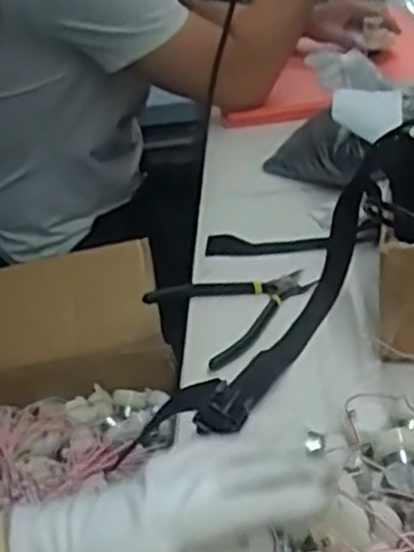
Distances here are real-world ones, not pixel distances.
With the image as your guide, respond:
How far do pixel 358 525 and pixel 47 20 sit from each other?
74.0 cm

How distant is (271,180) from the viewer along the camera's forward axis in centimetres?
89.1

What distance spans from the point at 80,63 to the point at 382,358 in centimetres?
59.9

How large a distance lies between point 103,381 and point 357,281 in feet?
0.867

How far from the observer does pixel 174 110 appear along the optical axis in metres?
1.555

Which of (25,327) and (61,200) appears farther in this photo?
(61,200)

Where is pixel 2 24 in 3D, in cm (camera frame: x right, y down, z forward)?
(-24.2, -29.5, 95.8)

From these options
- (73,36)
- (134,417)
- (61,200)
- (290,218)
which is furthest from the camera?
(61,200)

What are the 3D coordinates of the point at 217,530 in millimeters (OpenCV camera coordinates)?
(5, 132, 371)

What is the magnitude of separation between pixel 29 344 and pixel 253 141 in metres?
0.385

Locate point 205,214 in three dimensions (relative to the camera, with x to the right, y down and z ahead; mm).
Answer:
(0, -65, 820)

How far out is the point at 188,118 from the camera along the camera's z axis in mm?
1576

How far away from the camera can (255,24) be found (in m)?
1.039

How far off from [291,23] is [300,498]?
83.9 centimetres

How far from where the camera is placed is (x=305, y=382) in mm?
553

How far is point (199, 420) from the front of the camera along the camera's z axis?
1.684ft

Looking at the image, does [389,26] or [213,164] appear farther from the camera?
[389,26]

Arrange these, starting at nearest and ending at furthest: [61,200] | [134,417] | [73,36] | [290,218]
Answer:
[134,417], [290,218], [73,36], [61,200]

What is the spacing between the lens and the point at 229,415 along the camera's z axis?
1.680 feet

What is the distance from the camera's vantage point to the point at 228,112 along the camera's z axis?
1.067 meters

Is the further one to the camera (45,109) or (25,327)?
(45,109)

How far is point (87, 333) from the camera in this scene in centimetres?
84.0

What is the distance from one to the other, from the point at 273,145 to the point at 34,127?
0.327 m
